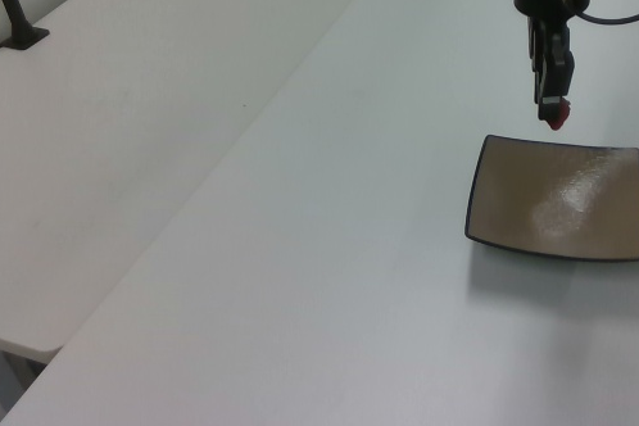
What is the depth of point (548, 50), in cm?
78.1
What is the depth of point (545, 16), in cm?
76.2
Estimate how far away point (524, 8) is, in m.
0.773
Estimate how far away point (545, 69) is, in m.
0.771
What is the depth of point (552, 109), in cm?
83.2
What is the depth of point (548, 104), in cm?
82.8
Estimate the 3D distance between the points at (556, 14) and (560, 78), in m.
0.064
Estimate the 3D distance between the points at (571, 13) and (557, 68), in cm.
5.5
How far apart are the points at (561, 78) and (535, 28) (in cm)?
7.1
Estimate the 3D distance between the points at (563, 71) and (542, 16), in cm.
5.8
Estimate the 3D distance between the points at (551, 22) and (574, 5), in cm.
2.7
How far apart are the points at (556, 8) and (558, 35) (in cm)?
3.1
